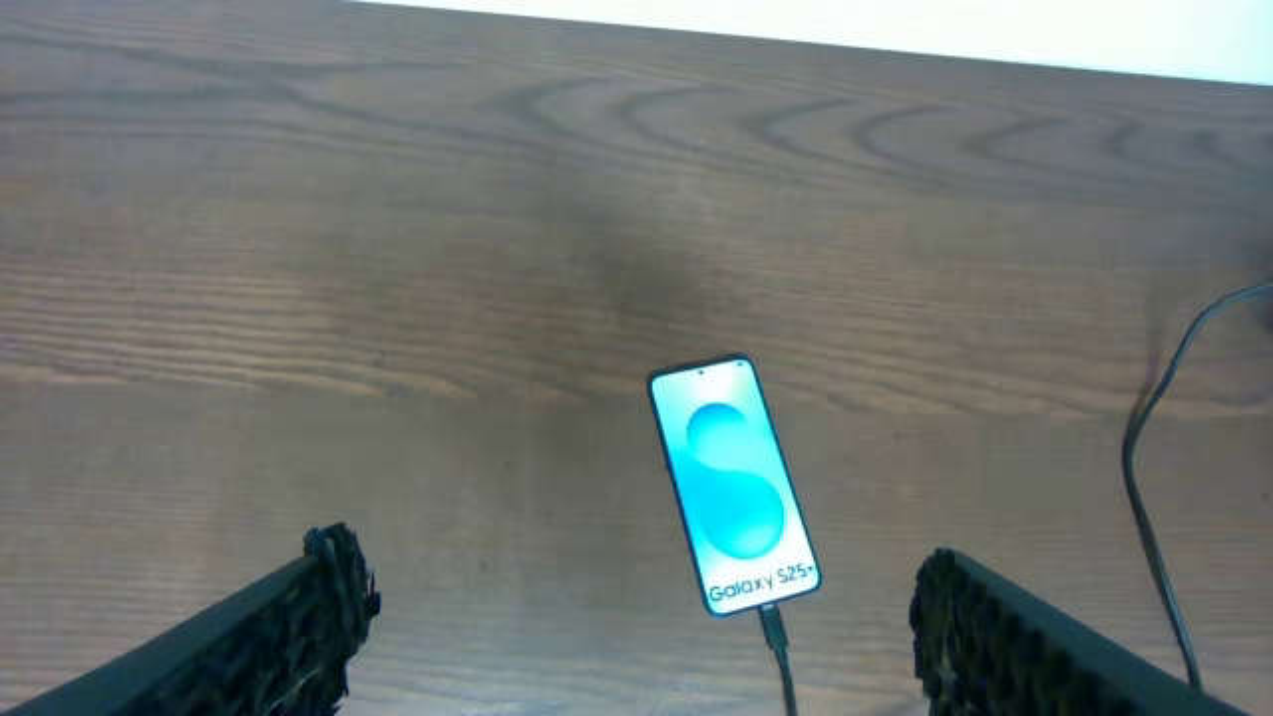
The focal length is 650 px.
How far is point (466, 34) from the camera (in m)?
0.554
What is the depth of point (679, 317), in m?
0.468
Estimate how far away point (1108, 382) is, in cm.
48.4
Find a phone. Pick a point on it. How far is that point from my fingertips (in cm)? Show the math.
Where the fingertips would meet: pixel (634, 586), depth ≈ 9.5 cm
Phone: pixel (727, 466), depth ≈ 42.2 cm
Forward = object depth - fingertip depth = 42.2 - 9.5 = 32.7 cm
Right of the fingertips ≈ 5.7 cm
Down from the fingertips ≈ 3.7 cm
Distance = sqrt(forward^2 + right^2 + down^2) = sqrt(32.7^2 + 5.7^2 + 3.7^2) = 33.4 cm
